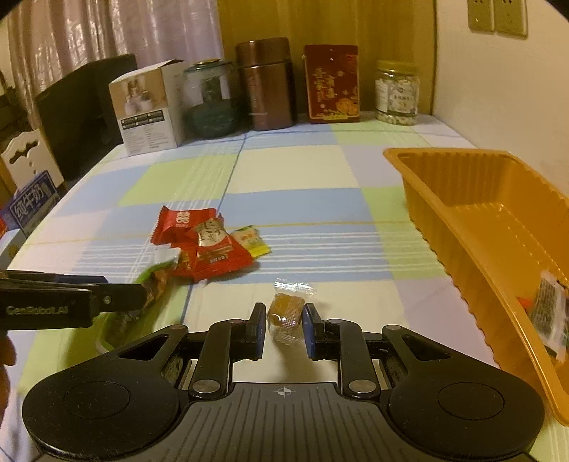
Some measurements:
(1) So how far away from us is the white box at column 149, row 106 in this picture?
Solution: 17.1 inches.
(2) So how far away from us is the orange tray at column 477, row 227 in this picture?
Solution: 9.2 inches.
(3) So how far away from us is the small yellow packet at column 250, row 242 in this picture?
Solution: 9.6 inches.
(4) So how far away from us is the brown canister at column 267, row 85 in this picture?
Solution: 17.6 inches.
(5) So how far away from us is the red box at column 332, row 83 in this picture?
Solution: 17.5 inches.
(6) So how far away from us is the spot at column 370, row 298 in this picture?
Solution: 7.6 inches.
